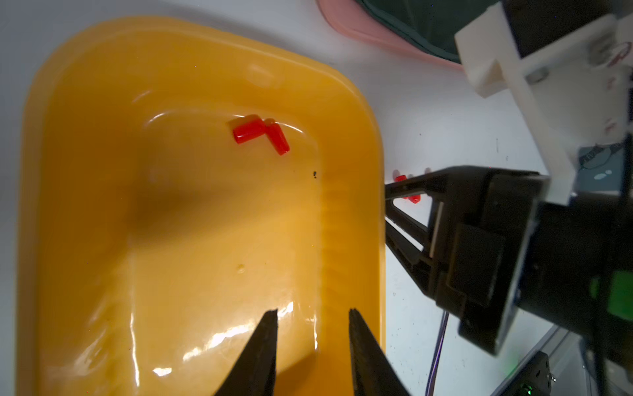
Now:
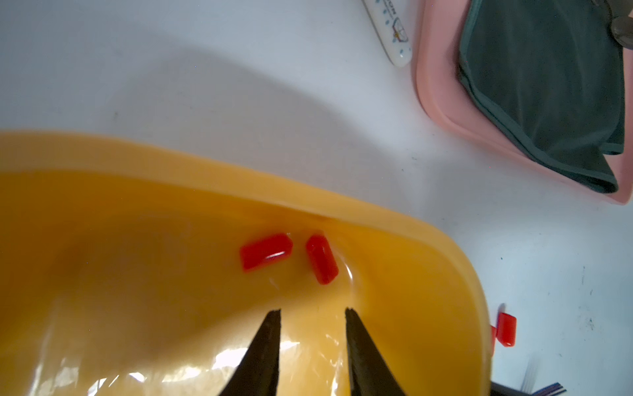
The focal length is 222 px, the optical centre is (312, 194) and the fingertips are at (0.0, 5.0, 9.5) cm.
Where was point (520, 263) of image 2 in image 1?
[436, 136]
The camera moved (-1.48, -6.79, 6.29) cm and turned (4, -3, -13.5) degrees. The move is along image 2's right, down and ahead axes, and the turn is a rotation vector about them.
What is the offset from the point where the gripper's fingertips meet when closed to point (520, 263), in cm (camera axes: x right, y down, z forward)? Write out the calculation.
Same point in image 1: (436, 136)
Lens distortion: small, but non-square pixels can throw off triangulation
Depth ≈ 20.3 cm
Right of the camera ≈ 19.1 cm
Down from the camera ≈ 6.0 cm
From the fingertips = (right, down, depth) − fingertips = (19.1, 6.0, 20.3) − (0.0, 5.0, 9.5) = (19.1, 1.0, 10.8) cm
Between the fingers? no
